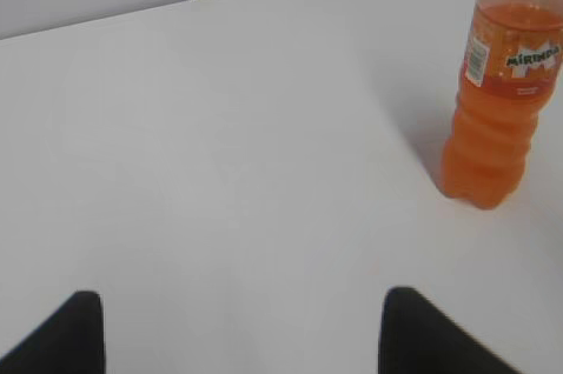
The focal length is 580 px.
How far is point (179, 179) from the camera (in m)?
0.503
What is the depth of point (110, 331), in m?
0.405
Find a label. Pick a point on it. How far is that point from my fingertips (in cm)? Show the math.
Where the fingertips would meet: at (241, 332), depth ≈ 12.0 cm
Label: at (509, 62), depth ≈ 36.6 cm
Ahead = object depth − fingertip depth = 36.6 − 12.0 = 24.6 cm
Right of the fingertips ≈ 17.3 cm
Down from the fingertips ≈ -9.7 cm
Total distance = √(ahead² + right² + down²) = √(24.6² + 17.3² + (-9.7)²) = 31.6 cm
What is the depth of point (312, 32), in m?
0.646
